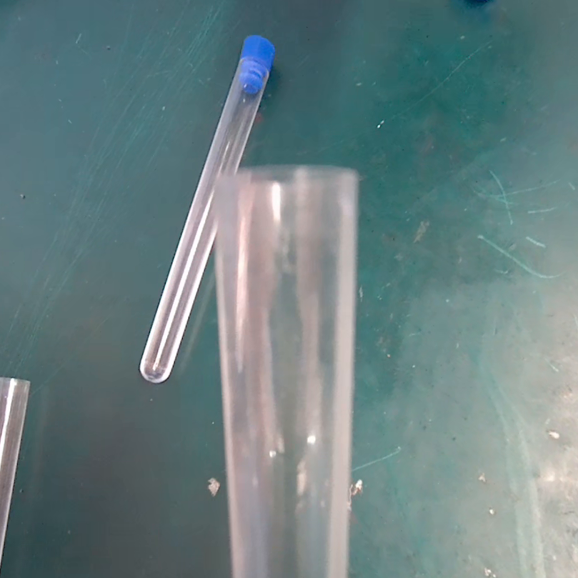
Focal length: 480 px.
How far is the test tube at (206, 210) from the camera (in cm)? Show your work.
Physical size ≈ 15.8 cm
Edges: (151, 382), (263, 38)
Apparent size = √((263 − 151)² + (382 − 38)²) = 362 px
Distance from the camera = focal length × physical size / apparent size = 480 × 15.8 / 362 = 21.0 cm
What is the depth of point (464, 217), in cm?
20.4
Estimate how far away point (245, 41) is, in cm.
22.7
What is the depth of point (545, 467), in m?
0.182
